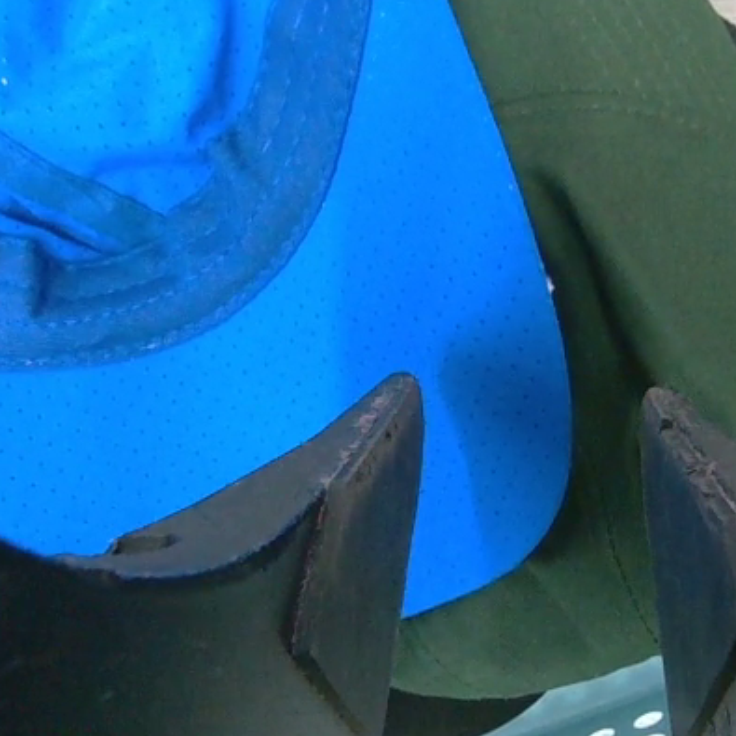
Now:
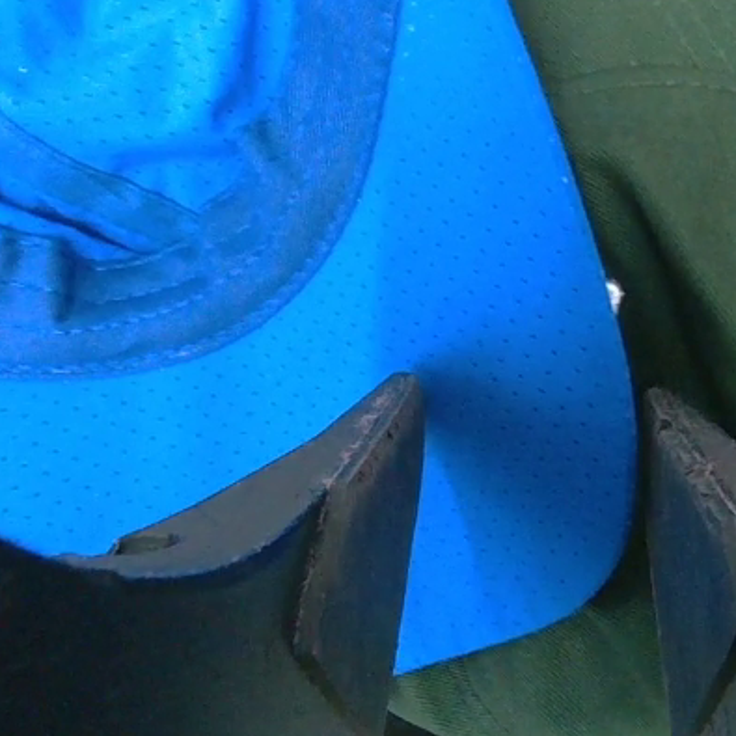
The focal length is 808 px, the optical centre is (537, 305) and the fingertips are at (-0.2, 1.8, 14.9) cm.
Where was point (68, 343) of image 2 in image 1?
[42, 336]
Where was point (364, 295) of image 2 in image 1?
[328, 289]
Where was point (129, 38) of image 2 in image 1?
[108, 55]
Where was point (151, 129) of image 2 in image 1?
[131, 138]
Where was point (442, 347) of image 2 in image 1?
[399, 334]
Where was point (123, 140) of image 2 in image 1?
[104, 148]
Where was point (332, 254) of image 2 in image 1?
[297, 253]
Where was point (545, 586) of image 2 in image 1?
[490, 544]
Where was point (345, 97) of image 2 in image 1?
[312, 114]
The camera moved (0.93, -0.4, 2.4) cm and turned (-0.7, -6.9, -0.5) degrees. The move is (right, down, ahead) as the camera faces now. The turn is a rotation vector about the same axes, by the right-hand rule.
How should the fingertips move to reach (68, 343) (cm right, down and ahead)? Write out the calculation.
Same point in image 1: (42, 336)
Lens distortion: small
Without the rotation = (42, 336) rotated by (0.7, 6.9, 0.5) degrees = (167, 321)
Parallax in x = 167 - 68 = 99 px
Pixels from centre = 167 - 537 = -370 px
Depth = (focal length * move right - pixels from centre * move ahead) / parallax = (808 * 0.93 - (-370) * 2.4) / 99 = (751.44 - (-888)) / 99 = 1639.44 / 99 = 16.6 cm
Right of the camera ≈ -9.8 cm
Down from the camera ≈ 0.8 cm
Offset = (right, down, depth) - fingertips = (-9.8, 0.8, 16.6) - (-0.2, 1.8, 14.9) = (-9.6, -1.0, 1.7) cm
Between the fingers? no
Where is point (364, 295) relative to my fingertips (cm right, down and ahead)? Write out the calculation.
Same point in image 1: (328, 289)
Lens distortion: small
Without the rotation = (328, 289) rotated by (0.7, 6.9, 0.5) degrees = (429, 278)
Parallax in x = 429 - 364 = 65 px
Pixels from centre = 429 - 537 = -108 px
Depth = (focal length * move right - pixels from centre * move ahead) / parallax = (808 * 0.93 - (-108) * 2.4) / 65 = (751.44 - (-259.2)) / 65 = 1010.64 / 65 = 15.5 cm
Right of the camera = (x - centre x) * depth / focal length = (364 - 537) * 15.5 / 808 = -3.3 cm
Down from the camera = (y - centre y) * depth / focal length = (295 - 305) * 15.5 / 808 = -0.2 cm
Offset = (right, down, depth) - fingertips = (-3.3, -0.2, 15.5) - (-0.2, 1.8, 14.9) = (-3.1, -2.0, 0.6) cm
Between the fingers? no
